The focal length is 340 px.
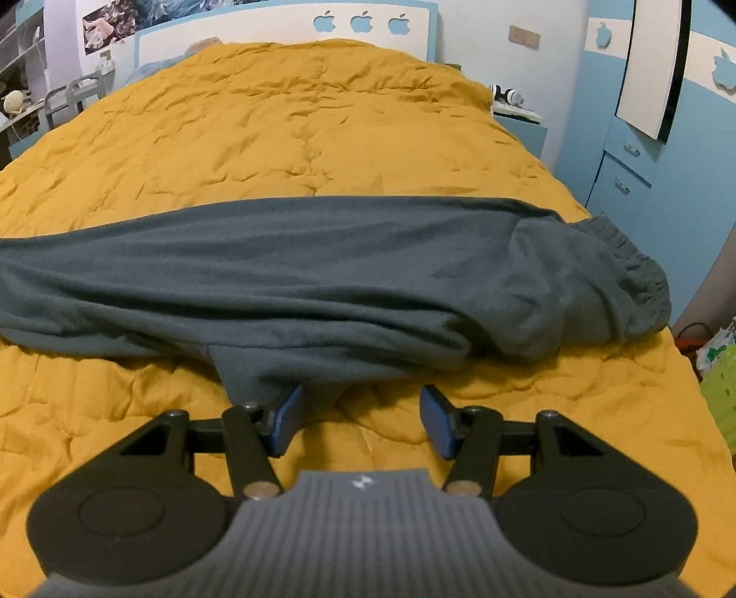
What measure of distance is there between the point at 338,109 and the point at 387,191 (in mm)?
457

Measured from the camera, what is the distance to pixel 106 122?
0.73 metres

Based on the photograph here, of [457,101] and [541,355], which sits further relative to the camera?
[457,101]

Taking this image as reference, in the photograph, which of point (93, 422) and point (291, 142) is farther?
point (291, 142)

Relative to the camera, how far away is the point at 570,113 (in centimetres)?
145.2

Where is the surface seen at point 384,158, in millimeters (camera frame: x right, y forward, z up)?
(25, 447, 209)

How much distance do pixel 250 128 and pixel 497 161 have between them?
1.502 ft

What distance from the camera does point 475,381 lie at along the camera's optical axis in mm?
189

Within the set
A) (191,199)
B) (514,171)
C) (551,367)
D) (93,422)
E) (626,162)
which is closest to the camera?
(93,422)

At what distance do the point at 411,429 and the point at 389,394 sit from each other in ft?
0.08

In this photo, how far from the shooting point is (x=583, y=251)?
0.21 metres

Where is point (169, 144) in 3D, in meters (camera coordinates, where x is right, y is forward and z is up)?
(-0.387, 0.545, 0.327)

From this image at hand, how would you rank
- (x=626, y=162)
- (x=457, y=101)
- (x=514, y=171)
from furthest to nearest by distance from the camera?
(x=626, y=162)
(x=457, y=101)
(x=514, y=171)

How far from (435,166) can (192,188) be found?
1.052ft

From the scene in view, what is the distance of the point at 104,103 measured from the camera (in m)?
0.79

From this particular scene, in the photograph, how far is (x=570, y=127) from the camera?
145.4cm

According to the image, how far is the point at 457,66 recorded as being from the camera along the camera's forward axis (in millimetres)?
1340

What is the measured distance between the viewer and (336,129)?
554 mm

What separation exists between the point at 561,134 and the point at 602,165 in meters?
0.43

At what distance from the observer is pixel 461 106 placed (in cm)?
83.3

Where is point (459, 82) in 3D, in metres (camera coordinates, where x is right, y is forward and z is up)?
(0.296, 0.897, 0.723)

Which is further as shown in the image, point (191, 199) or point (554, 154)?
point (554, 154)

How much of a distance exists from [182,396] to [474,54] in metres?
1.86
